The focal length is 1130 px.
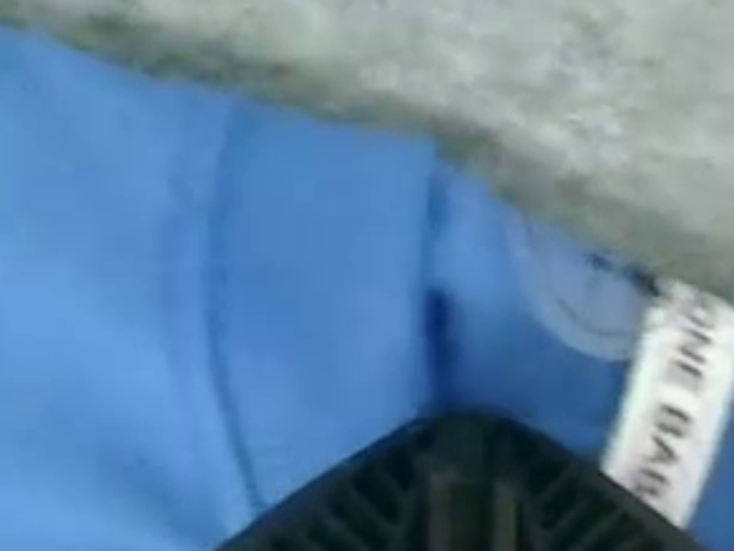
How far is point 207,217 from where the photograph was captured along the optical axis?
0.394ft

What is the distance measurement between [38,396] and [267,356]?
2.4cm

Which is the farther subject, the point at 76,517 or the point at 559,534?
the point at 76,517

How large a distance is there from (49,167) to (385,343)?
0.038 metres

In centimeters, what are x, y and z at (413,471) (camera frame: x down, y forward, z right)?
(2.0, 11.9, 0.5)

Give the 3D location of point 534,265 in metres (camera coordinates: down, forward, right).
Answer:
(-0.001, 0.119, 0.017)

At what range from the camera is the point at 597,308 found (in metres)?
0.119

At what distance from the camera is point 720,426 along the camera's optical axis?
0.120m

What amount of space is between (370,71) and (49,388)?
4.7 centimetres

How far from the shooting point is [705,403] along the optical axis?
0.393ft

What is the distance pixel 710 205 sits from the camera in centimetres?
12.0

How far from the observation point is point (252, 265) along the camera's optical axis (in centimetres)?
12.1

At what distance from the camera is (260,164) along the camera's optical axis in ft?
0.389

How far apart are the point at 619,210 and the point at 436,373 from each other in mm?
27

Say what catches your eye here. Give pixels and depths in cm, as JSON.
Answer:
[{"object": "white label", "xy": [679, 398], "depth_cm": 12.0}]

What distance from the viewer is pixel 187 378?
124 millimetres
